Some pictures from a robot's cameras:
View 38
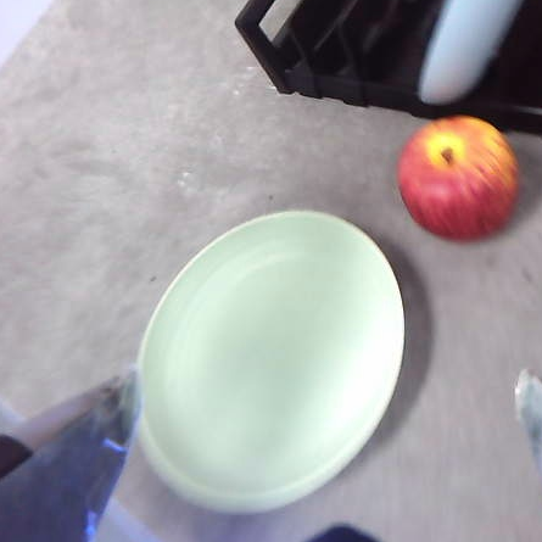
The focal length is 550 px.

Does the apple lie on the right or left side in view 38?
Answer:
right
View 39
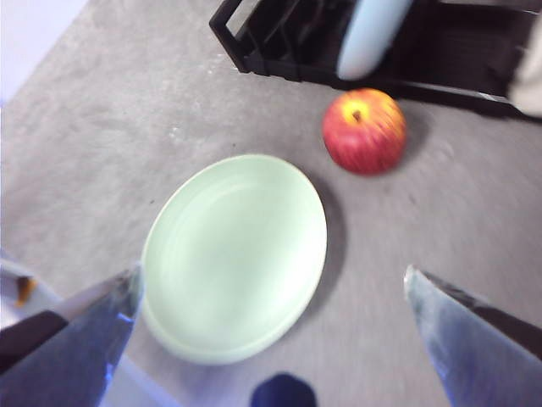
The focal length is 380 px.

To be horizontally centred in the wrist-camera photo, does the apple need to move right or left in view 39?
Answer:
left
